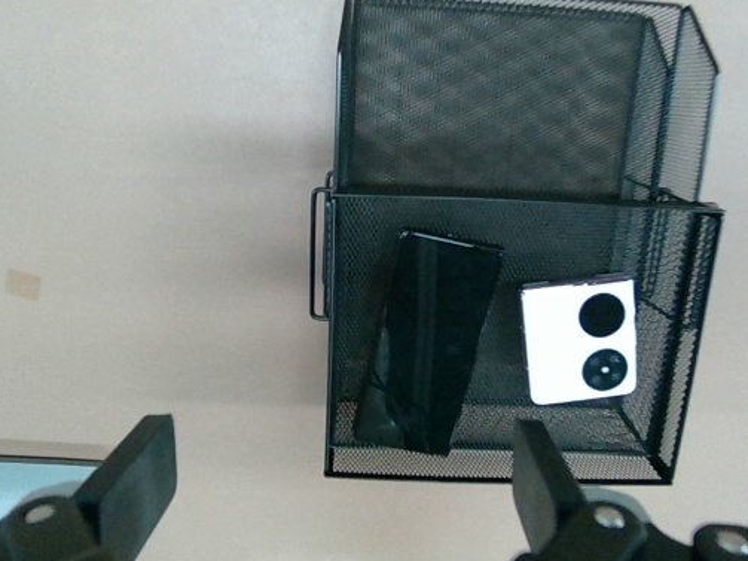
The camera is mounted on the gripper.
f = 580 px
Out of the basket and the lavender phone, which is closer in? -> the lavender phone
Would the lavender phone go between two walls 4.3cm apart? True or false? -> false
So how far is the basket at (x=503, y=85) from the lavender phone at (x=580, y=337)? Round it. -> 22cm
